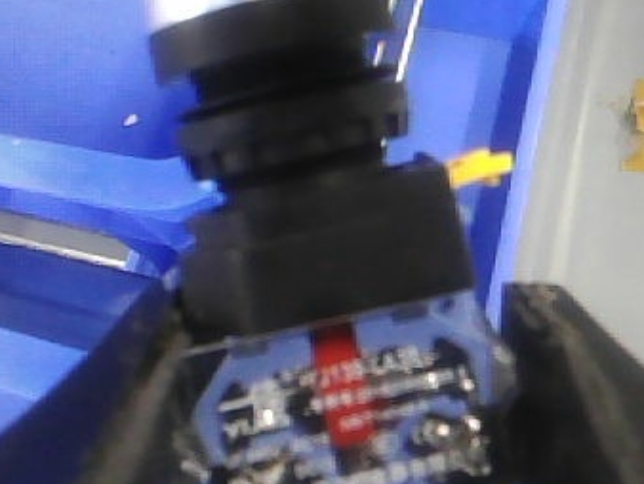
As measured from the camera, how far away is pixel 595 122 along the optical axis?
117.6cm

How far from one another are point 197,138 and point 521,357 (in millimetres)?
46

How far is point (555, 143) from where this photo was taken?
1.18 metres

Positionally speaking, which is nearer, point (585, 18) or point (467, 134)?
point (467, 134)

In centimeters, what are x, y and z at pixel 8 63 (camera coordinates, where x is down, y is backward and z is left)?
(-8.8, -45.8, 15.4)

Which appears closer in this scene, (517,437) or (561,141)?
(517,437)

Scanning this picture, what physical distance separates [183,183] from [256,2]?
0.539 ft

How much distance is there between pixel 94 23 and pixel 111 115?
0.05 meters

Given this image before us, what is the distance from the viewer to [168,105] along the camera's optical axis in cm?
43.7

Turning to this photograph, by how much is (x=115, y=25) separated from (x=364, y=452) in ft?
1.26

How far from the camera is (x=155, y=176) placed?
0.26 metres

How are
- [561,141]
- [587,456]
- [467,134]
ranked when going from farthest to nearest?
[561,141] → [467,134] → [587,456]

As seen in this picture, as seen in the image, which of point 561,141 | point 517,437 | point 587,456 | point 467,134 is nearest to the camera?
point 587,456

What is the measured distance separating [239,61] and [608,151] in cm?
112.5

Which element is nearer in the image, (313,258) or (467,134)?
(313,258)

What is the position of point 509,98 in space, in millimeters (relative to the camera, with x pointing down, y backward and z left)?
(-148, -953, -194)

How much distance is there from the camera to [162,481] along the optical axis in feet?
0.34

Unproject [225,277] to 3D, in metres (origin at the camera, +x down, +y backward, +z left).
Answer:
(0.004, -0.110, 0.011)

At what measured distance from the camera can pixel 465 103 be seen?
100.4cm

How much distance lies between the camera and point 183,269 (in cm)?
11.9

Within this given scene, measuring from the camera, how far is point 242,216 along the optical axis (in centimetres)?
10.9

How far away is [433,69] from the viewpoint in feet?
3.38

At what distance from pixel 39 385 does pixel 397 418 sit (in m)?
0.17
